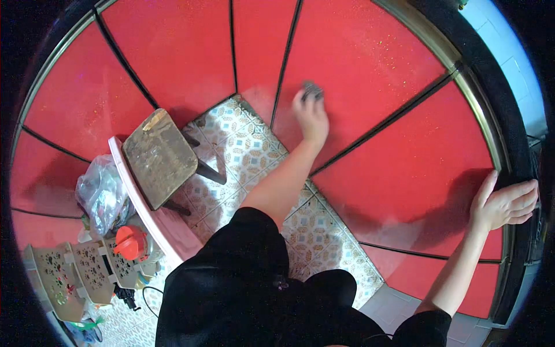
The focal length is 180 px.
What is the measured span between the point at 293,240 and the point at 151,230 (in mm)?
637

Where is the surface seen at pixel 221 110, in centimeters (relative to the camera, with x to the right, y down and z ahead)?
(-32.4, -36.0, 88.4)

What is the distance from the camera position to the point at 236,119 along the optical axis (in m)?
0.890

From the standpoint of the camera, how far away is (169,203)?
2.485 feet

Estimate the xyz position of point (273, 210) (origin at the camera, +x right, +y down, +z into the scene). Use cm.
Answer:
(-1.3, 6.4, 32.5)

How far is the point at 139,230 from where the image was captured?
0.441 meters

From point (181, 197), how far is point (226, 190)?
0.239 metres

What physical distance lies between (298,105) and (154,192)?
1.528 feet

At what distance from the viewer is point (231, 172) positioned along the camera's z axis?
841mm

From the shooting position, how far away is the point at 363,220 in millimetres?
779

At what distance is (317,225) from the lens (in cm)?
85.6

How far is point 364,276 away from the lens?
0.825m

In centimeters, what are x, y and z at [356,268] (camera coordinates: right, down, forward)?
(42.2, 51.1, 82.9)

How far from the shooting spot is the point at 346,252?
0.843 m

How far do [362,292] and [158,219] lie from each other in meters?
1.092

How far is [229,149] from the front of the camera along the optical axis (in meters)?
0.856

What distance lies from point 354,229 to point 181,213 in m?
0.864
